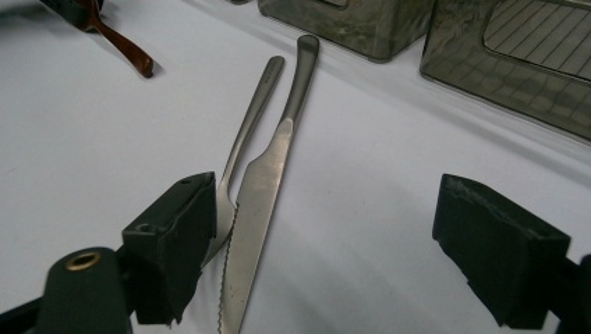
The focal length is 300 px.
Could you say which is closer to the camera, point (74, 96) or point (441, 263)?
point (441, 263)

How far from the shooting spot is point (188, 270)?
76mm

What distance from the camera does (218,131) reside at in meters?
0.191

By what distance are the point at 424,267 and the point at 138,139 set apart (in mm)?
180

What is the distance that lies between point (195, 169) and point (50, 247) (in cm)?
7.9

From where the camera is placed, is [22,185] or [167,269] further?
[22,185]

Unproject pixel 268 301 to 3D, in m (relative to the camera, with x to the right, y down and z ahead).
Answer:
(-0.011, 0.054, 0.122)

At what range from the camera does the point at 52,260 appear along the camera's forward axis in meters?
0.145

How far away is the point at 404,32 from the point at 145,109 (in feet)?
0.637

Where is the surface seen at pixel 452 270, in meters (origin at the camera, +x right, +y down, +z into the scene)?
(0.064, 0.042, 0.122)

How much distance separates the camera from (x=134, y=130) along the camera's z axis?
20.2 cm

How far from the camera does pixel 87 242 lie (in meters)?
0.149

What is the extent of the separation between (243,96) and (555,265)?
18.8 centimetres

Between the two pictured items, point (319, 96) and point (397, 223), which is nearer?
point (397, 223)

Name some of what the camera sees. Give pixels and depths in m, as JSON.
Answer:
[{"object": "fork", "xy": [248, 131], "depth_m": 0.187}, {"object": "knife blade", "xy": [261, 188], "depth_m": 0.160}]

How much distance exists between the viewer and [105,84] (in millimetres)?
243

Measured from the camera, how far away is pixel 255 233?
0.143 m

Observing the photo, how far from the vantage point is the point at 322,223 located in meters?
0.142
